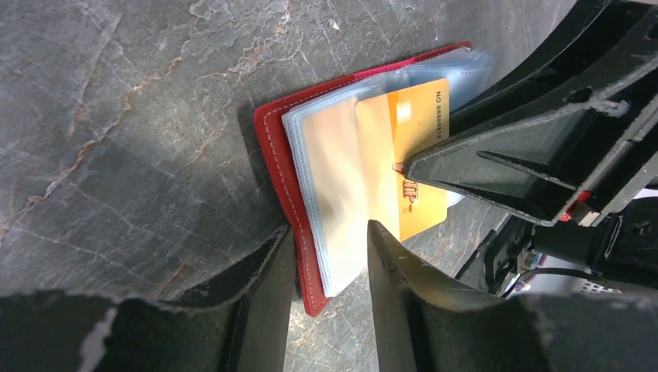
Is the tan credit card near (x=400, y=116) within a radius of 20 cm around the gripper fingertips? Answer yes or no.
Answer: Yes.
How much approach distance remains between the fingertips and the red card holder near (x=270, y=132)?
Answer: Still 1.7 cm.
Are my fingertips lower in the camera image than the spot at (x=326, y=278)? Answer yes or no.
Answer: No.
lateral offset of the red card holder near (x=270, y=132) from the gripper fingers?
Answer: My estimate is 2.2 cm to the left.
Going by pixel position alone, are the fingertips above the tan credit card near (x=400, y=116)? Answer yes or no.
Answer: No.
